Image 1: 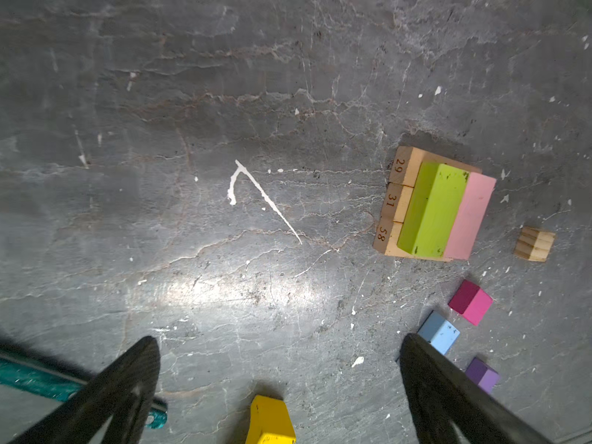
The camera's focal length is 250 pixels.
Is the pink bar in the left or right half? Right
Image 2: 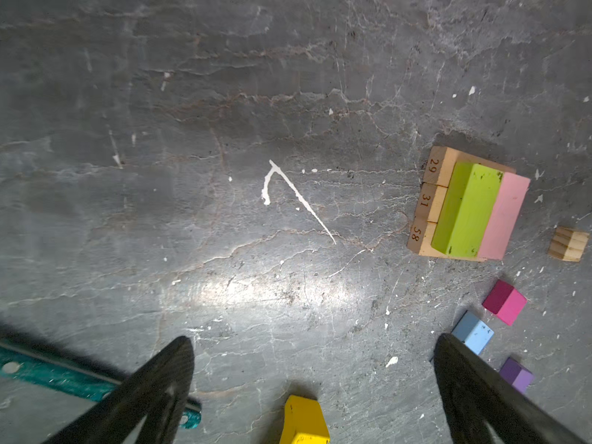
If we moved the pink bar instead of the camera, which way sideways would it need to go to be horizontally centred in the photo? Left
